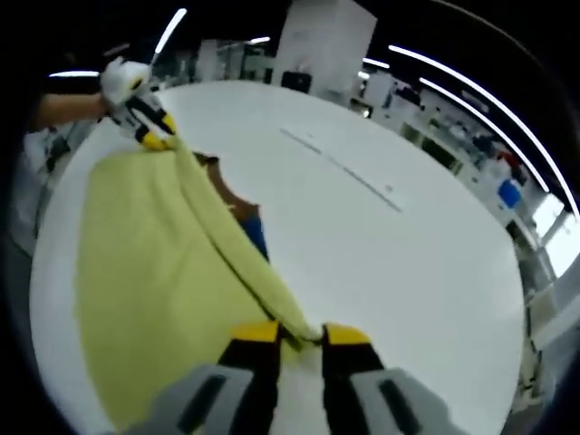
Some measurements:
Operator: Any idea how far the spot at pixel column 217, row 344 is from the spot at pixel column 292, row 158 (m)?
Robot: 0.277m
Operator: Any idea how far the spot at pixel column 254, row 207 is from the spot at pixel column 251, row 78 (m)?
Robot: 5.807m
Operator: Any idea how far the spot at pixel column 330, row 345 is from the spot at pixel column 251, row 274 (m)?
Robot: 0.078m
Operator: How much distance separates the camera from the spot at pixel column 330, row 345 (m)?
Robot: 0.080m
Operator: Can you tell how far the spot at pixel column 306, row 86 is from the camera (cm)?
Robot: 202.1cm
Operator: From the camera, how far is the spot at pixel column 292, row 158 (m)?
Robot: 0.292m
